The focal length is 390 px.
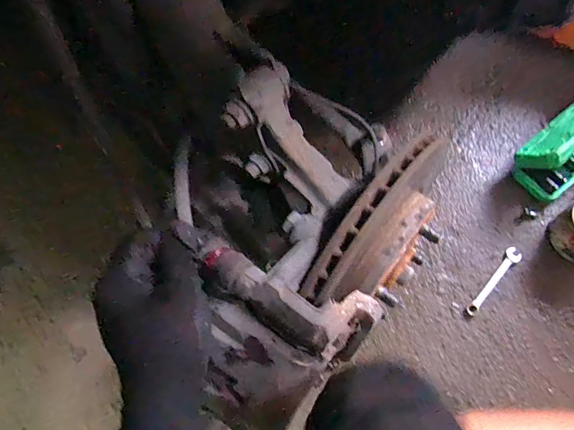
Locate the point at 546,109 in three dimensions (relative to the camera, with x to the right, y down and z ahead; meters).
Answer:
(0.522, -0.212, 0.720)

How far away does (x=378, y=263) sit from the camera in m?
0.295

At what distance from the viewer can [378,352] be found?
0.611 meters

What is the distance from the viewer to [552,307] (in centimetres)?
60.0

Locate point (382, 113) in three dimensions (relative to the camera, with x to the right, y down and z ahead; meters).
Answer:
(0.197, -0.203, 0.764)

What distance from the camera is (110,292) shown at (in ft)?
0.896

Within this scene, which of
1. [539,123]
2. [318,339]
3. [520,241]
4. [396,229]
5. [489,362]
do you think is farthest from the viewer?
[539,123]

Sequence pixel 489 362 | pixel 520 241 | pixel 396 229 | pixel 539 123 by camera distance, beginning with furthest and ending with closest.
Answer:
1. pixel 539 123
2. pixel 520 241
3. pixel 489 362
4. pixel 396 229

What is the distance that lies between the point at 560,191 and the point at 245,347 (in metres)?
0.669

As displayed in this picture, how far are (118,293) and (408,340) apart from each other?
1.595ft

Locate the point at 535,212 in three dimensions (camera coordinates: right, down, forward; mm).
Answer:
(461, -5, 656)

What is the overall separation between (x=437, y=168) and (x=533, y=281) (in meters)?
0.271

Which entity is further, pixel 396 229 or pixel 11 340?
pixel 11 340

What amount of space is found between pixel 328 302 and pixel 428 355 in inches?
17.21

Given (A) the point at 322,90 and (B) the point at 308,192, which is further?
(A) the point at 322,90

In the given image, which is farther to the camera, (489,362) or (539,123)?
(539,123)

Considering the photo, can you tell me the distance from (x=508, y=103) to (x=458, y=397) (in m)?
0.573

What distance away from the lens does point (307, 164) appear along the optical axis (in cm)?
30.6

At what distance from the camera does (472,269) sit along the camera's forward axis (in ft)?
2.096

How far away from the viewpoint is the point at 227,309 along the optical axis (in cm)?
27.6

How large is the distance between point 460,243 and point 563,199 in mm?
223

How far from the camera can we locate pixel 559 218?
23.95 inches

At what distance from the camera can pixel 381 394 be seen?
0.628 ft
